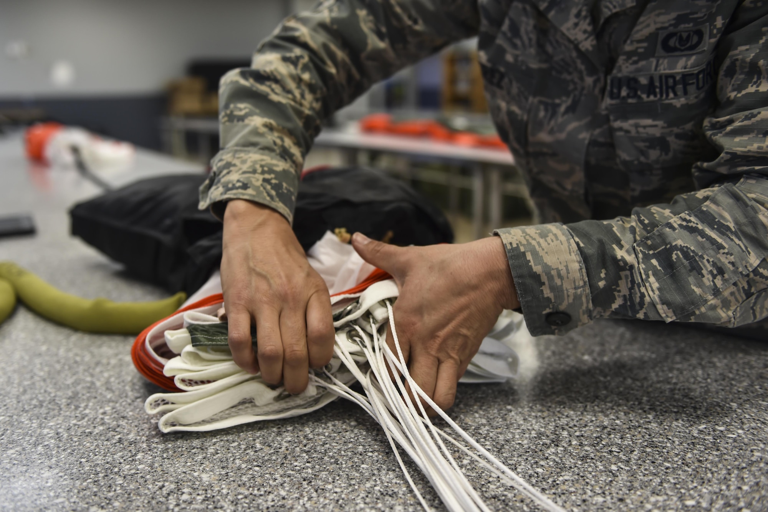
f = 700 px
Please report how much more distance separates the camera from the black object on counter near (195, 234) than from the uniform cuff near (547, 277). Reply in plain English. The depth of the black object on counter near (195, 234) exceeds that of the uniform cuff near (547, 277) by 30.3cm.
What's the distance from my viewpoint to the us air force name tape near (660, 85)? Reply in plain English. In camera coordinates, the us air force name tape near (660, 85) has a depth of 81.6cm.
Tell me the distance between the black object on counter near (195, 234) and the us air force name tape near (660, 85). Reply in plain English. Straight-line distance, the black object on counter near (195, 234) to the us air force name tape near (660, 85): 62.4cm.
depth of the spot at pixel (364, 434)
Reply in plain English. From where the picture was taken, the spot at pixel (364, 434) is about 67.1cm away.
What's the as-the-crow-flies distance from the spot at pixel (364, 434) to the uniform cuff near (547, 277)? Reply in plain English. Taking depth into account, the spot at pixel (364, 434) and the uniform cuff near (547, 277) are 23.0cm apart.
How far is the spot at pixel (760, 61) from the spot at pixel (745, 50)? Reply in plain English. distance from the spot at pixel (760, 61) to the spot at pixel (745, 50) is roughly 2.8cm
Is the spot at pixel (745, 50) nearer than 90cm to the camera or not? Yes.
